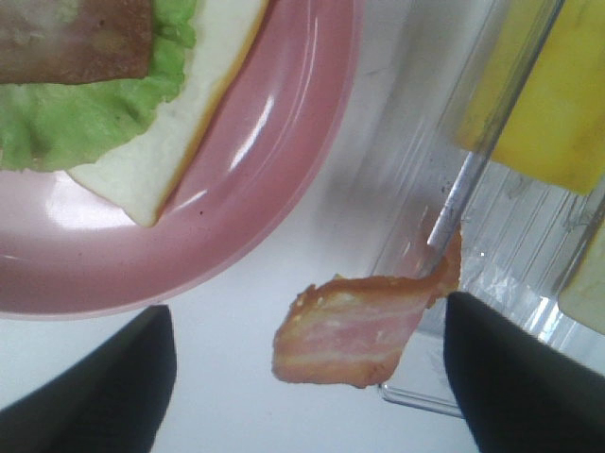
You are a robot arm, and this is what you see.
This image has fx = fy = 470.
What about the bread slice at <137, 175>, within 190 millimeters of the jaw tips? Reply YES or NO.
YES
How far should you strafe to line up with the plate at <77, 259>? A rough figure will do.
left by 9 centimeters
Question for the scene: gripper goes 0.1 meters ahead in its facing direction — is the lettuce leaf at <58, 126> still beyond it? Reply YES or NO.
NO
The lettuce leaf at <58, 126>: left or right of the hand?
left
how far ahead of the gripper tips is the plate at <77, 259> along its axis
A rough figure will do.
approx. 7 centimeters
